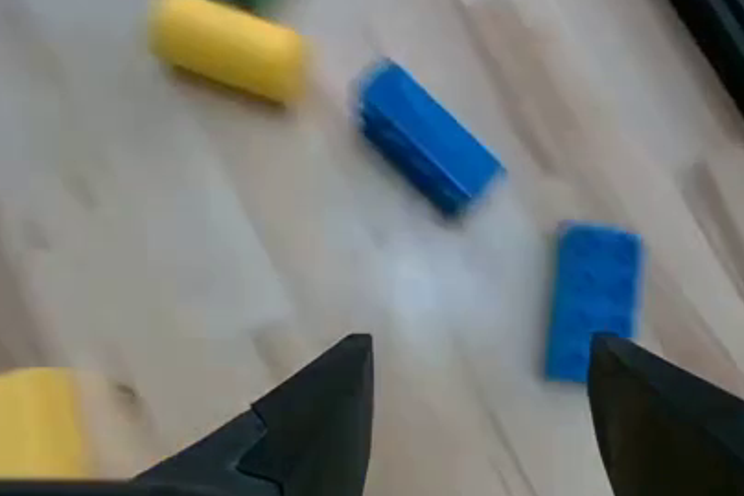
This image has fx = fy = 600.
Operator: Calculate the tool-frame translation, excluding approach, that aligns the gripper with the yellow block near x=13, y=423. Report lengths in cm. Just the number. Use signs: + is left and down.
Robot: +15.2, +6.9
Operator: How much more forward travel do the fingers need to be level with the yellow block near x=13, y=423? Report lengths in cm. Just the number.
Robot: 7.6
